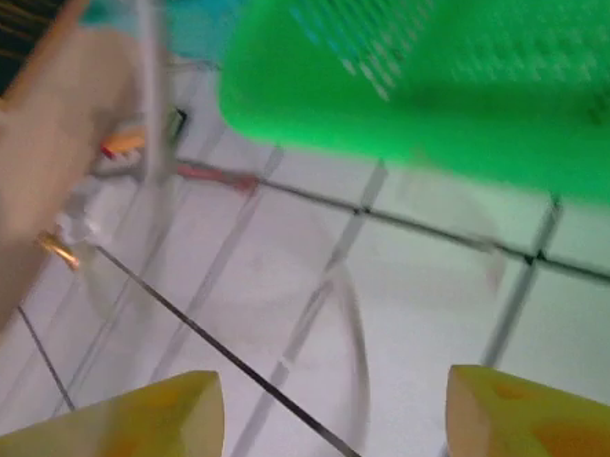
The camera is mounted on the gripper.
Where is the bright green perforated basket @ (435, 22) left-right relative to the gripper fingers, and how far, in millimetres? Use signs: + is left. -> -59
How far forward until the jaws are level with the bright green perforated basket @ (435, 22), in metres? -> 0.236
